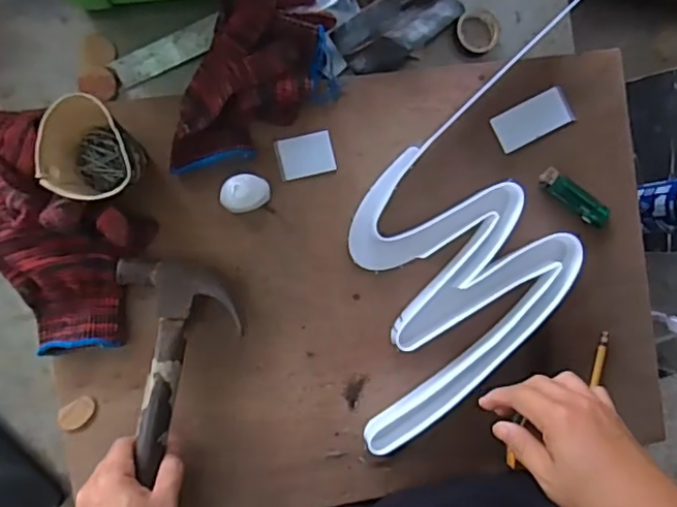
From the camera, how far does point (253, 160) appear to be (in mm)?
599

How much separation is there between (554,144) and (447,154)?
0.375ft

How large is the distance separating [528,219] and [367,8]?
0.259m

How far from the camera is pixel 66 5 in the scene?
616 mm

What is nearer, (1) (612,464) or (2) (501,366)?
(1) (612,464)

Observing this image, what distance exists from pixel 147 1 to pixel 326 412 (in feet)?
1.398

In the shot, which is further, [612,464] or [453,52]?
[453,52]

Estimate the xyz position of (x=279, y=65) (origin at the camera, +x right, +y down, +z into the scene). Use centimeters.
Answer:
(-5.2, -17.1, 57.7)

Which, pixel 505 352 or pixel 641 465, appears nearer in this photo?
pixel 641 465

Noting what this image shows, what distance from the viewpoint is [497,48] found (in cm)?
63.1

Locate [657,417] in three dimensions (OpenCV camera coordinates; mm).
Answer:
(337, 173, 628)

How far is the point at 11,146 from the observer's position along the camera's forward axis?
57.2 cm

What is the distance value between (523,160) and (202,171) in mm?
318

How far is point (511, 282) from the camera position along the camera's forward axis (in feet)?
1.964

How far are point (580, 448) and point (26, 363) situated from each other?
0.496 m

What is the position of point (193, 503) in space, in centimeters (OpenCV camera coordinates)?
(-14.1, 24.7, 62.3)

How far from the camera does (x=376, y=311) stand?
61.7 cm

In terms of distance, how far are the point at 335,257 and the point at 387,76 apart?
186 millimetres

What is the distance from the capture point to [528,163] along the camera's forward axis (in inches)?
24.47

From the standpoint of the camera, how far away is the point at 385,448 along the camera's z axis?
582 mm

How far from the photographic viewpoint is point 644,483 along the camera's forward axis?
41.2 cm
